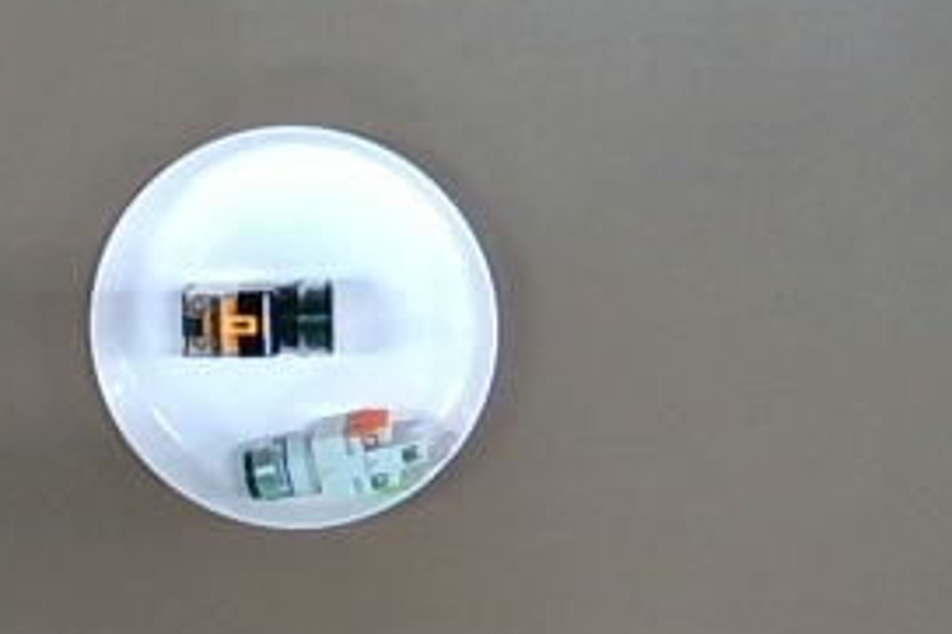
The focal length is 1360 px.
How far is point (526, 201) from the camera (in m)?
0.620
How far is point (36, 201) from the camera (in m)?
0.627
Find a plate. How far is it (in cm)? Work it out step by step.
Pixel: (285, 204)
Edges: (92, 327), (495, 327)
Apparent span = 495 − 92 = 403 px
Physical span ≈ 18.3 cm
Depth = focal length × physical span ÷ apparent span = 1360 × 18.3 ÷ 403 = 61.8 cm
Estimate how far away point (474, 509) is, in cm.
63.7
